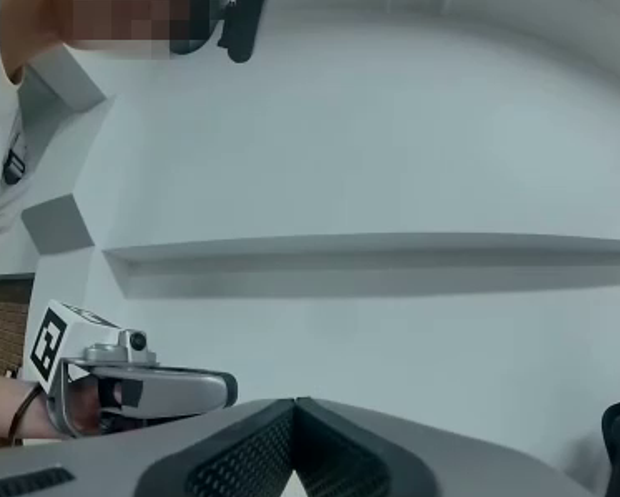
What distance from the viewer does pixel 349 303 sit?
0.81 m

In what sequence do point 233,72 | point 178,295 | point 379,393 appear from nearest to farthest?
point 379,393
point 178,295
point 233,72

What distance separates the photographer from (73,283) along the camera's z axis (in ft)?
2.41

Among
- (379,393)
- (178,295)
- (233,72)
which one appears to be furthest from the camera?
(233,72)

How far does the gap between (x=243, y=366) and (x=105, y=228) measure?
2.511 feet

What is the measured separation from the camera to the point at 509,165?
79.3 centimetres

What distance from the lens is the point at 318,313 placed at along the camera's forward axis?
0.81 metres

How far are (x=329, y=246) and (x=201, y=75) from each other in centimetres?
117.4

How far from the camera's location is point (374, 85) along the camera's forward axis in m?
0.99

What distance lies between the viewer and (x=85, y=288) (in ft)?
2.36

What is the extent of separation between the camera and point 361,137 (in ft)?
2.85

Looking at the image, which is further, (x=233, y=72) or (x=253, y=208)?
(x=233, y=72)

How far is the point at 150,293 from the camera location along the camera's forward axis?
890 mm

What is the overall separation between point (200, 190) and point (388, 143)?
68.1 centimetres

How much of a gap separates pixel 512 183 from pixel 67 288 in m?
1.71

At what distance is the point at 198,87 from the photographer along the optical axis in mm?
1112

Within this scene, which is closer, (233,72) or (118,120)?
(118,120)

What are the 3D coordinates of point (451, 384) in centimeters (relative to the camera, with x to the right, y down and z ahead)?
(46.4, 43.2, 68.3)

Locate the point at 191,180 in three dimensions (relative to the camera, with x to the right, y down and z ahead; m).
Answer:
(-0.429, -0.257, 0.860)

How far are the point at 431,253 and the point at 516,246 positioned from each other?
1.116 feet

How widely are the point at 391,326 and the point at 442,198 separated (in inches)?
17.47

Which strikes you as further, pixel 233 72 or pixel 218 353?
pixel 233 72

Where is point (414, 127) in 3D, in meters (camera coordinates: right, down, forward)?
(0.394, -0.463, 0.879)
